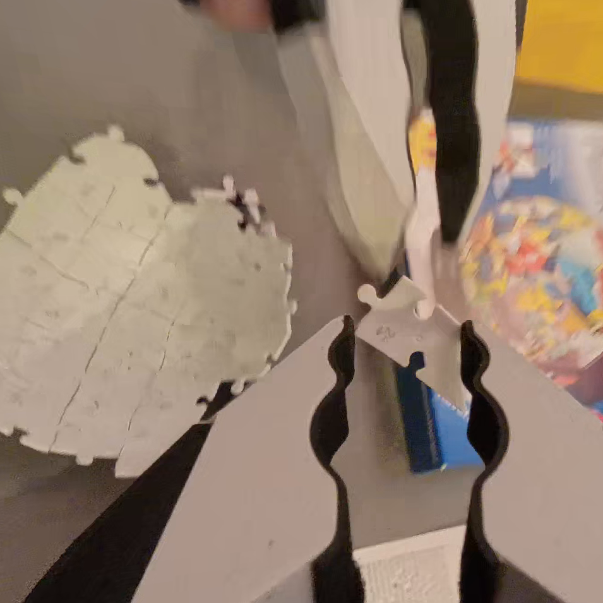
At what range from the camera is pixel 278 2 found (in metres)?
0.118

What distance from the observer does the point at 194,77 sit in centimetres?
33.2

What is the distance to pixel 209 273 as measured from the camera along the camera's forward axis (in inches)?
10.39

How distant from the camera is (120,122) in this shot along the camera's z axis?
12.36 inches

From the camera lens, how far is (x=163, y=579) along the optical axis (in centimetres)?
6.7

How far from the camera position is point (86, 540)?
0.076 meters

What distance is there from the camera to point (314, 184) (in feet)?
1.044

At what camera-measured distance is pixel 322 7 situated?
111mm

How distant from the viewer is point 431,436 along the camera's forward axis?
8.91 inches
